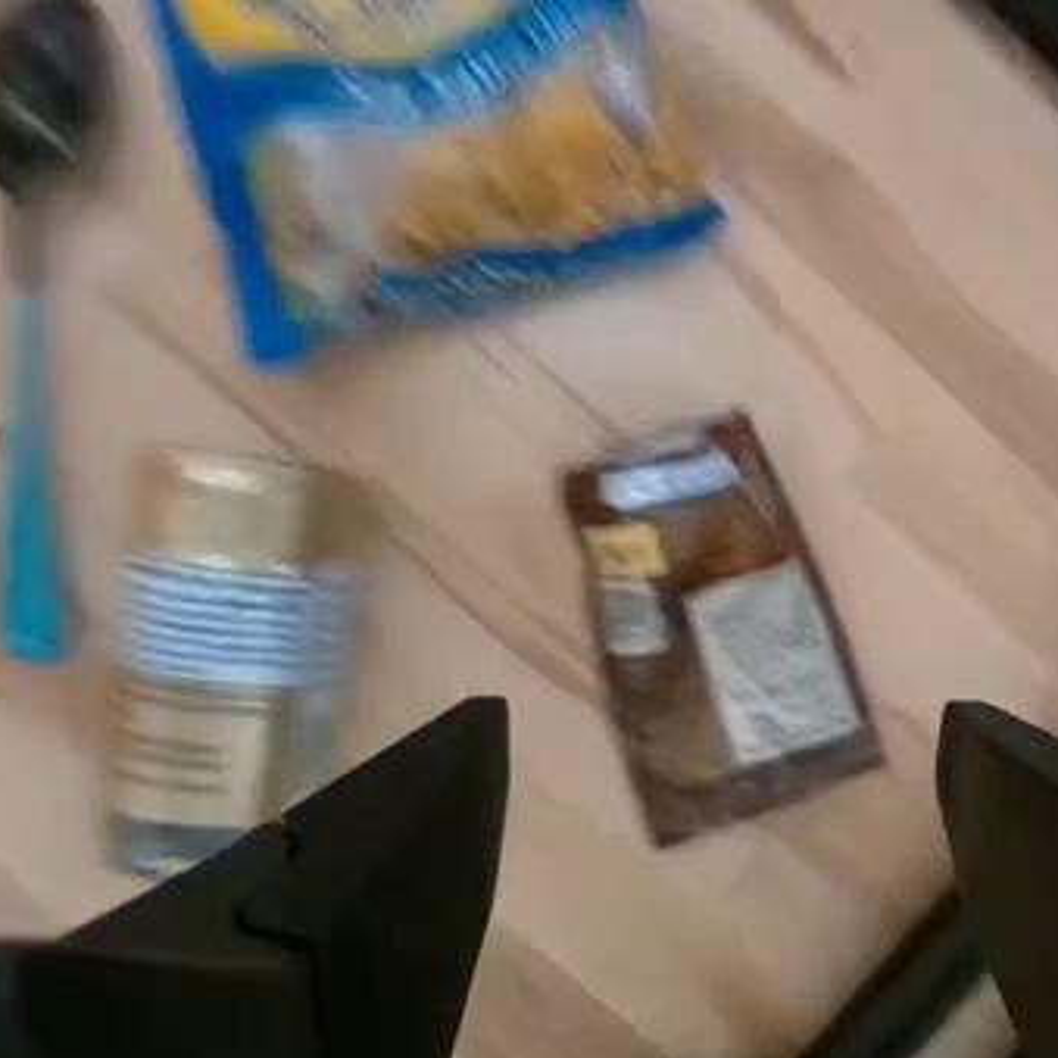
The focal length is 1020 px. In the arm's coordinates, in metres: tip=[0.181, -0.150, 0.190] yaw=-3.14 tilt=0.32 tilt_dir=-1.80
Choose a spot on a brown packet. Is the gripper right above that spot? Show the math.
Brown packet: at (719, 625)
Where the gripper would land: (613, 594)
Offset right in the picture: about 0.033 m
Offset up in the picture: about -0.010 m
Picture right, in the arm's axes = (cos(yaw), sin(yaw)) = (cos(-3.14), sin(-3.14)) = (-1.000, -0.002)
Picture up, in the arm's axes = (-sin(yaw), cos(yaw)) = (0.002, -1.000)
Move = offset right * picture right + offset up * picture up = 0.033 * (-1.000, -0.002) + (-0.010) * (0.002, -1.000) = (-0.033, 0.010) m
New position = tip + move = (0.181, -0.150) + (-0.033, 0.010) = (0.148, -0.140) m
Distance to move = sqrt((-0.033)^2 + 0.010^2) = 0.034 m
Lined up (within 0.02 m)? 0.034 >= 0.02, so no
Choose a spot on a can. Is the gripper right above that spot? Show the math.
Can: at (207, 653)
Where the gripper would land: (613, 594)
Offset right in the picture: about -0.106 m
Offset up in the picture: about -0.011 m
Picture right, in the arm's axes = (cos(yaw), sin(yaw)) = (cos(-3.14), sin(-3.14)) = (-1.000, -0.002)
Picture up, in the arm's axes = (-sin(yaw), cos(yaw)) = (0.002, -1.000)
Move = offset right * picture right + offset up * picture up = -0.106 * (-1.000, -0.002) + (-0.011) * (0.002, -1.000) = (0.106, 0.011) m
New position = tip + move = (0.181, -0.150) + (0.106, 0.011) = (0.287, -0.139) m
Distance to move = sqrt(0.106^2 + 0.011^2) = 0.107 m
Lined up (within 0.02 m)? 0.107 >= 0.02, so no
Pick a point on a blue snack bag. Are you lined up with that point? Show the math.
Blue snack bag: at (426, 142)
Where the gripper would land: (613, 594)
Offset right in the picture: about -0.052 m
Offset up in the picture: about 0.121 m
Picture right, in the arm's axes = (cos(yaw), sin(yaw)) = (cos(-3.14), sin(-3.14)) = (-1.000, -0.002)
Picture up, in the arm's axes = (-sin(yaw), cos(yaw)) = (0.002, -1.000)
Move = offset right * picture right + offset up * picture up = -0.052 * (-1.000, -0.002) + 0.121 * (0.002, -1.000) = (0.052, -0.121) m
New position = tip + move = (0.181, -0.150) + (0.052, -0.121) = (0.233, -0.271) m
Distance to move = sqrt(0.052^2 + (-0.121)^2) = 0.132 m
Lined up (within 0.02 m)? 0.132 >= 0.02, so no
